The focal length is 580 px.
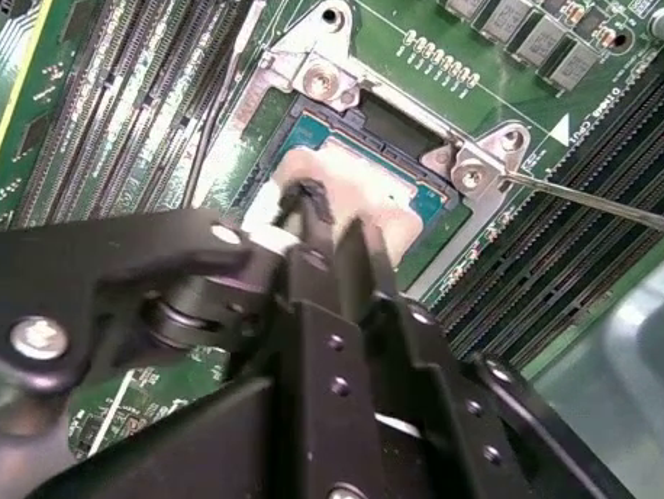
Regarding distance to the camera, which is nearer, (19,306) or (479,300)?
(19,306)

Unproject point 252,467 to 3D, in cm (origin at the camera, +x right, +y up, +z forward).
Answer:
(-1.0, -2.7, 7.0)

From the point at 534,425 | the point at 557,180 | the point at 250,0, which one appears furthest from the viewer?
the point at 557,180

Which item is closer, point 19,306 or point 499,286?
point 19,306

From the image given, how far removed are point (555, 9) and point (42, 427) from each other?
140 millimetres

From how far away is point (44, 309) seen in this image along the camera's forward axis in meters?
0.07

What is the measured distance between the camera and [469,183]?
155 mm

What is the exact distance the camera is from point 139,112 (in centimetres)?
14.6

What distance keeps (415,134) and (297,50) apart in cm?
3.7

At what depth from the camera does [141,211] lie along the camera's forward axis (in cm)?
15.9

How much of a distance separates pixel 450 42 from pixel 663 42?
0.05 metres

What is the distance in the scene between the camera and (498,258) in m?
0.17

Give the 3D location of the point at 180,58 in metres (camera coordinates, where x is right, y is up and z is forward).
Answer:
(-0.037, 0.047, 0.141)

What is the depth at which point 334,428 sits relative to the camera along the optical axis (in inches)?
2.93

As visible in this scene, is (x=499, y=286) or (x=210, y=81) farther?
(x=499, y=286)

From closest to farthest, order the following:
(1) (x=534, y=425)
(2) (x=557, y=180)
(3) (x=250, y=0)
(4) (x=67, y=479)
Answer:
(4) (x=67, y=479) → (1) (x=534, y=425) → (3) (x=250, y=0) → (2) (x=557, y=180)

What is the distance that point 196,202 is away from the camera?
0.524 feet

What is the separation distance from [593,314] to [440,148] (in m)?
0.08

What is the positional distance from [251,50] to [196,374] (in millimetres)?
109

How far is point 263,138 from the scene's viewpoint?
152mm

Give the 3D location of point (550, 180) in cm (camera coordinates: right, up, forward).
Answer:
(6.0, 1.9, 16.3)

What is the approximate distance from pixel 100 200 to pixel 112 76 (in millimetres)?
35

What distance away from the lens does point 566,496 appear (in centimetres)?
10.3
